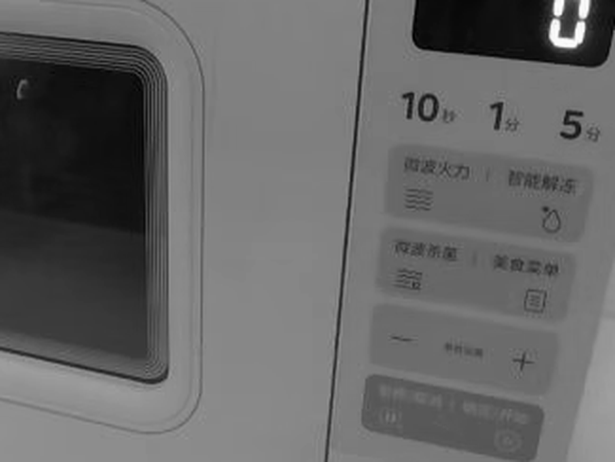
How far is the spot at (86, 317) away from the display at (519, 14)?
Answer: 7.4 in
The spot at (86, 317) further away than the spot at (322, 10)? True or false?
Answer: True
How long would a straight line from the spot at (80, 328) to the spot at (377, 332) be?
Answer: 4.7 in
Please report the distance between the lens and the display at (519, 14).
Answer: 7.9 in
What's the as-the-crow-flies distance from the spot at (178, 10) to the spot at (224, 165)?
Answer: 1.9 in
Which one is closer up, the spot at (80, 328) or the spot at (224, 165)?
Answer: The spot at (224, 165)
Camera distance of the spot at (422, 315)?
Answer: 9.3 in
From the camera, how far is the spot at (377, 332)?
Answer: 9.6 in
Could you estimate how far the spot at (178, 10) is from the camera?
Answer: 9.0 in
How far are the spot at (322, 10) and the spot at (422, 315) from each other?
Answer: 3.9 in
